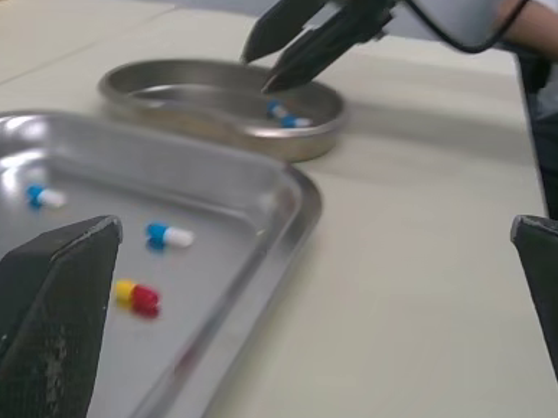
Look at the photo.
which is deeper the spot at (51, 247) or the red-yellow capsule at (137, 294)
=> I think the red-yellow capsule at (137, 294).
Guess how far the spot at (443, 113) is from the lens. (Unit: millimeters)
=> Depth: 448 mm.
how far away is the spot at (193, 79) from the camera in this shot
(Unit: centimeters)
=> Somewhere near 43.8 cm.
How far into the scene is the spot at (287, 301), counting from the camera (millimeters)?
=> Looks like 240 mm.
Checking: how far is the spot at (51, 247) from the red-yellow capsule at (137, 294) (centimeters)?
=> I'd say 15.1 cm.
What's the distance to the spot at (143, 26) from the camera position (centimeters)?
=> 61.0 cm, roughly.
